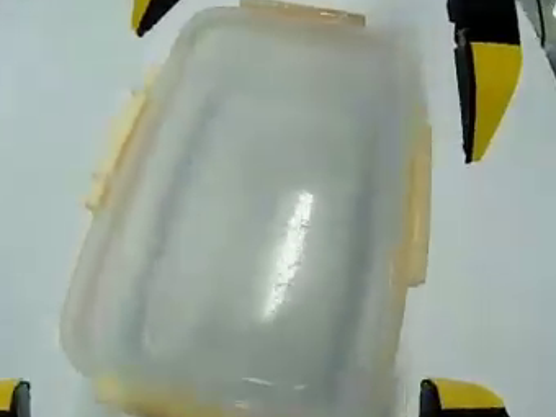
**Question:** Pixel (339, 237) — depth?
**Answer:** About 0.182 m.

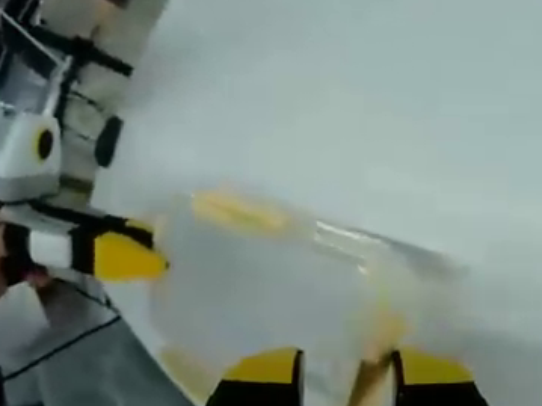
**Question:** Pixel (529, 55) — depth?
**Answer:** About 0.137 m.

